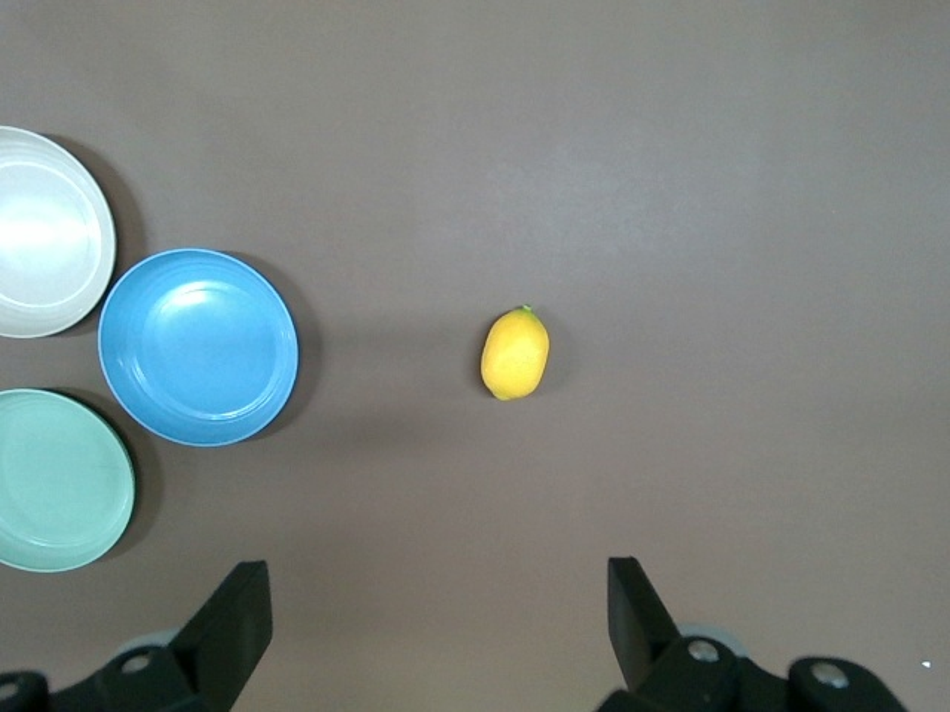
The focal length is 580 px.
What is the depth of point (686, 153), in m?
0.56
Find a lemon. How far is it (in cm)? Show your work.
Position in the image: (515, 353)
Opposite edges: (503, 401), (527, 306)
Span in the image = sqrt((527 - 503)^2 + (401 - 306)^2) = 98 px
True span ≈ 9.1 cm
Distance from the camera = focal length * true span / span in the image = 580 * 9.1 / 98 = 53.9 cm
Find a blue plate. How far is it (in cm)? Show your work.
Position in the image: (198, 347)
Opposite edges: (98, 348), (297, 348)
Span in the image = 297 - 98 = 199 px
True span ≈ 19.8 cm
Distance from the camera = focal length * true span / span in the image = 580 * 19.8 / 199 = 57.7 cm
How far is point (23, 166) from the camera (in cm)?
55.9
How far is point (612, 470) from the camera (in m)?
0.61
